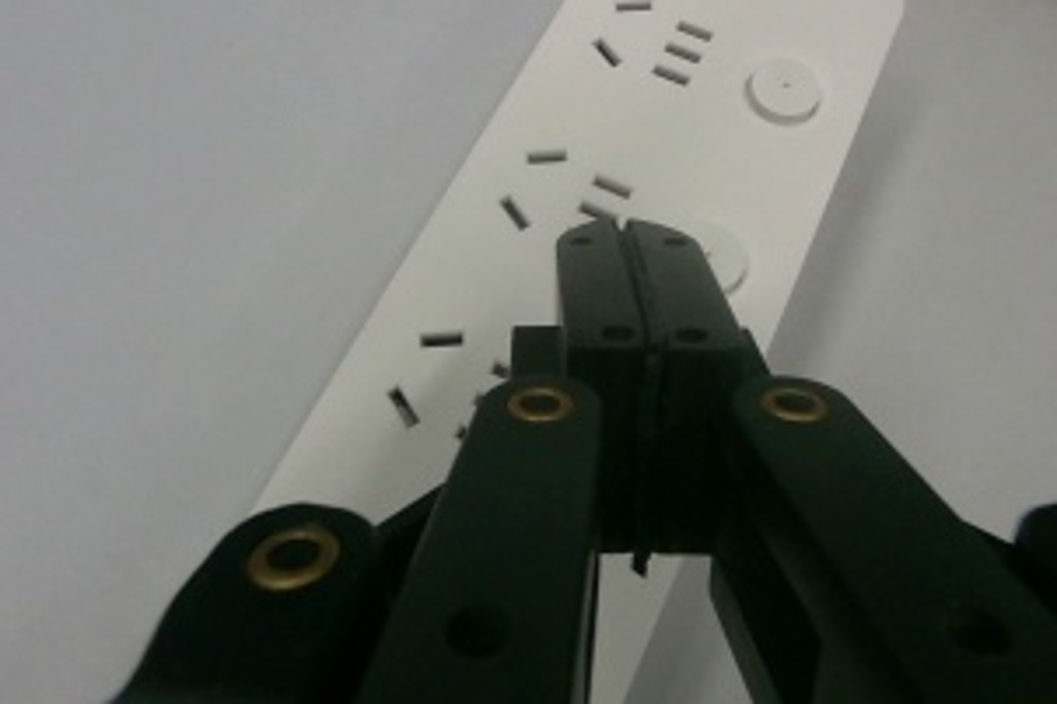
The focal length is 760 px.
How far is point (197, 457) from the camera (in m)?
0.160
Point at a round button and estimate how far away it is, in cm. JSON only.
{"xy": [785, 92], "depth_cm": 15.5}
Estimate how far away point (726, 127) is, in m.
0.154
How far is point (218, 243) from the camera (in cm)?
17.8
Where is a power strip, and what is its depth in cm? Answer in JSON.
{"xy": [684, 106], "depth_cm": 15.6}
